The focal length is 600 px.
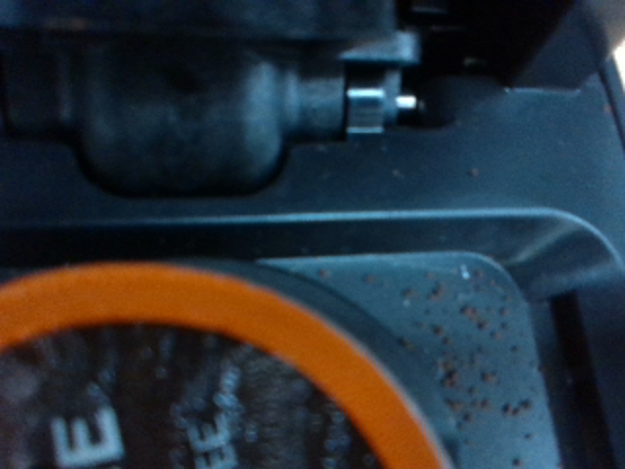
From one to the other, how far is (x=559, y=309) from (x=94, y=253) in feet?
0.19

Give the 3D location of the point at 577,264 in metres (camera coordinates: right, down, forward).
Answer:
(0.032, 0.004, 0.076)

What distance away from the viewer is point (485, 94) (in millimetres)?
79

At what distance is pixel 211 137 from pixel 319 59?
15 mm

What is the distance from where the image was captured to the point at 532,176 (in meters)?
0.07

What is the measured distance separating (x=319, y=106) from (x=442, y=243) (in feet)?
0.08

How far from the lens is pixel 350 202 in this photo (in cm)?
7.0

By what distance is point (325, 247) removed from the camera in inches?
2.91

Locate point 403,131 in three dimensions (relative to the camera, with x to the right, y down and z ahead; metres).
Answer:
(0.010, -0.013, 0.075)

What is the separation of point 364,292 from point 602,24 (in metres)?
0.04

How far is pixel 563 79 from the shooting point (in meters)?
0.08

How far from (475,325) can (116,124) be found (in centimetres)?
4.9

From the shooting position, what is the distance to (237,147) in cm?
6.6

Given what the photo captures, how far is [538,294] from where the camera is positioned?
0.08m

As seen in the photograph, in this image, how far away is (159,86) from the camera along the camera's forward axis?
0.06 meters

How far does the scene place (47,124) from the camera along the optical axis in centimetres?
6.5

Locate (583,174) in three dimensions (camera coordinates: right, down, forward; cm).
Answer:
(3.3, -0.7, 7.6)
